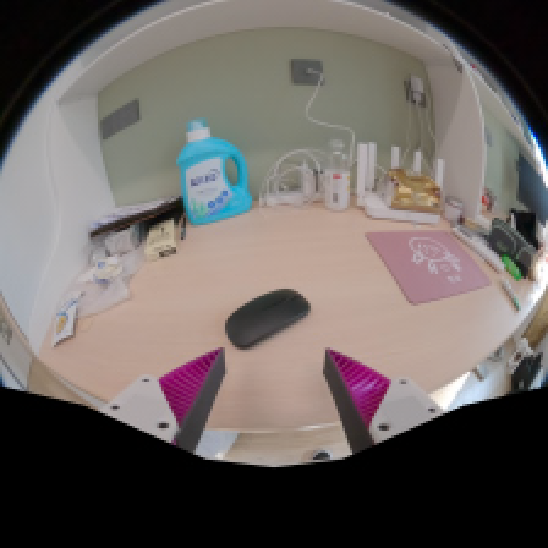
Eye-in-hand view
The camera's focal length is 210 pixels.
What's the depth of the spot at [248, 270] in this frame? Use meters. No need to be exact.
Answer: 0.36
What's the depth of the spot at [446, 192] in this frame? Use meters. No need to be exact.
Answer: 0.50
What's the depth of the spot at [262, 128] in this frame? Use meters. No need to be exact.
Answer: 0.49
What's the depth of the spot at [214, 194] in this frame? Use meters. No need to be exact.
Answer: 0.49
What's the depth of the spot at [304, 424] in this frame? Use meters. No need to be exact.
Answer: 0.17
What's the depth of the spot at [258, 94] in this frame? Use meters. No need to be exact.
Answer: 0.43
